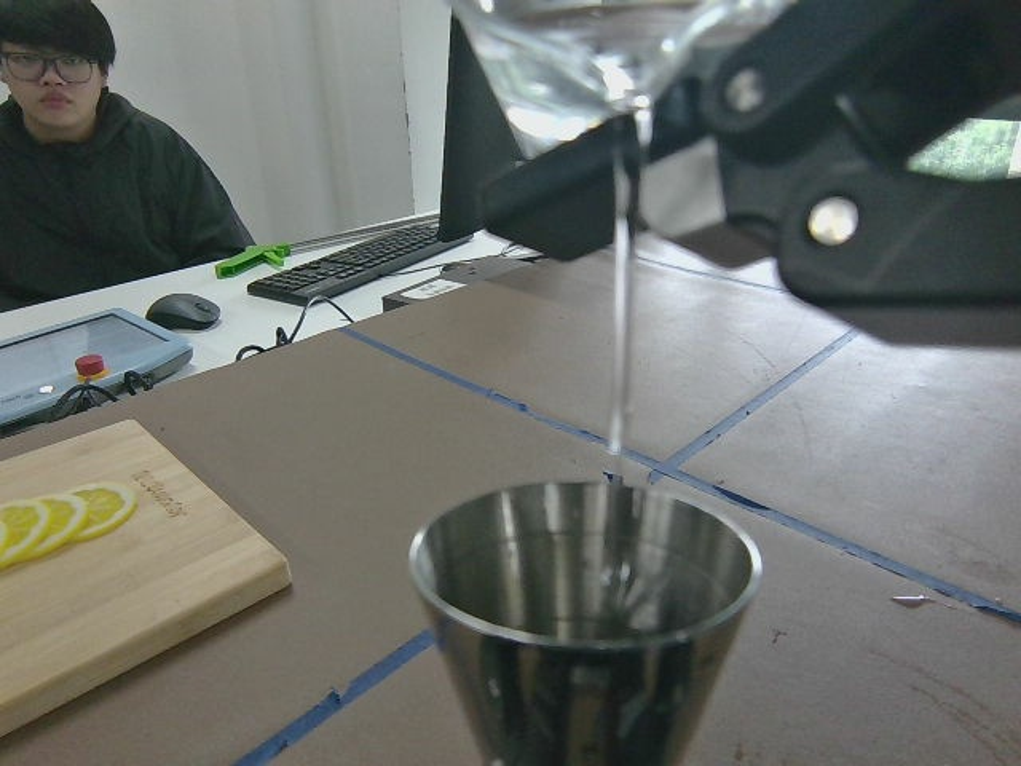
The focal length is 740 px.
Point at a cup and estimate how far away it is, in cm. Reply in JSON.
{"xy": [594, 647], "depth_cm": 15.4}
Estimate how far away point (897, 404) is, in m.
0.59
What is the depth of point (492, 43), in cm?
10.7
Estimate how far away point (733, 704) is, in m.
0.33
